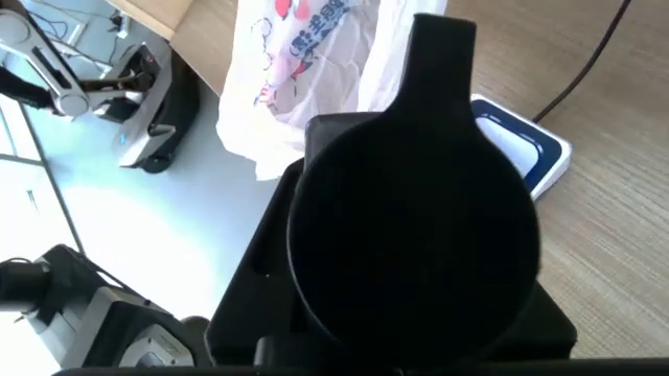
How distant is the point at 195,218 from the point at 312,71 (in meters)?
1.276

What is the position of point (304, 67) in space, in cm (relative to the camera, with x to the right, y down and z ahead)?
(-3.9, -17.3, 47.9)

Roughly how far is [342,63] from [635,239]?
0.353m

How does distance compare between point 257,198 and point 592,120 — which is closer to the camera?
point 592,120

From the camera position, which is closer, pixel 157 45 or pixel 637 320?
pixel 637 320

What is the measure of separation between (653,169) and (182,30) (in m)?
0.737

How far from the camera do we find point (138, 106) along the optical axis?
165.2cm

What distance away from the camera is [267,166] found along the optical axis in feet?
1.202

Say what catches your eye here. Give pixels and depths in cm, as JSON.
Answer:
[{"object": "scanner", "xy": [523, 146], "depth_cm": 26.7}, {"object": "pack", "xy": [306, 78], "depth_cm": 47.4}]

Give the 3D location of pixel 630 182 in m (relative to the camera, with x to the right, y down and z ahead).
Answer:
(0.250, -0.007, 0.284)

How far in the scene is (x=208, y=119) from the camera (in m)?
1.593

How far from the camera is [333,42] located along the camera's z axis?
459mm

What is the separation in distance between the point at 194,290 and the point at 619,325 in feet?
5.026

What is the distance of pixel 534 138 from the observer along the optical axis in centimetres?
26.3

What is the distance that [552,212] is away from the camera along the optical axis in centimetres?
30.8

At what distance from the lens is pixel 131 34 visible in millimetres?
2027

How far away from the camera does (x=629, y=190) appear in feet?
0.928
